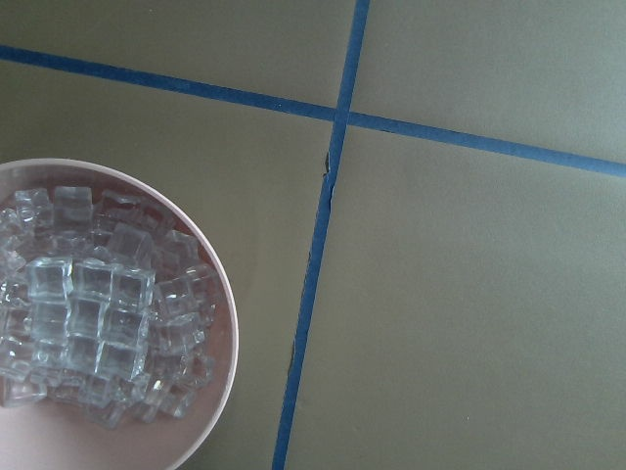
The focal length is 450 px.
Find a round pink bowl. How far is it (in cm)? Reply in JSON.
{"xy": [46, 435], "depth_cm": 30.7}
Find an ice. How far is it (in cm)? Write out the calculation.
Position in the image: (49, 274)
Opposite edges: (49, 258), (50, 300)
Apparent span = sqrt((50 - 49)^2 + (300 - 258)^2) = 42 px
Physical span ≈ 2.8 cm
Depth = focal length * physical span / apparent span = 450 * 2.8 / 42 = 30.0 cm
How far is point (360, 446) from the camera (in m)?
0.375
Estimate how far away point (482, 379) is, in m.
0.376
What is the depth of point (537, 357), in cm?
37.6
